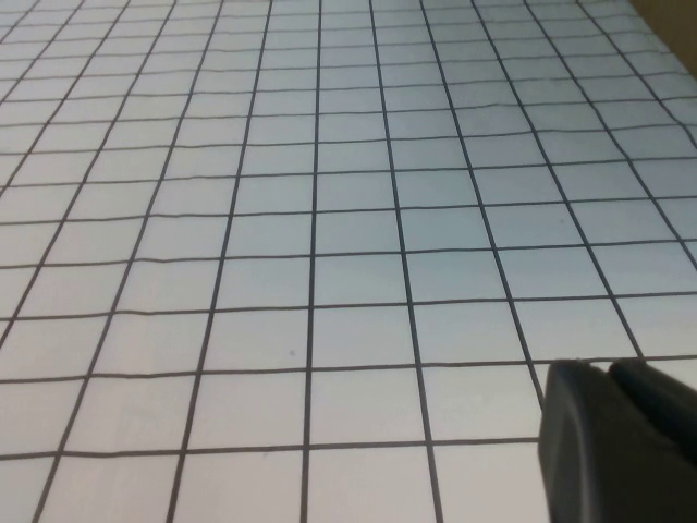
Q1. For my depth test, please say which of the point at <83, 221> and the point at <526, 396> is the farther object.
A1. the point at <83, 221>

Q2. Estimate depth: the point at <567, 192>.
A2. 35.3cm

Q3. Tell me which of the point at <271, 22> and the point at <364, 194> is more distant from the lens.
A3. the point at <271, 22>

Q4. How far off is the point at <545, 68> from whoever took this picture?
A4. 46.8cm

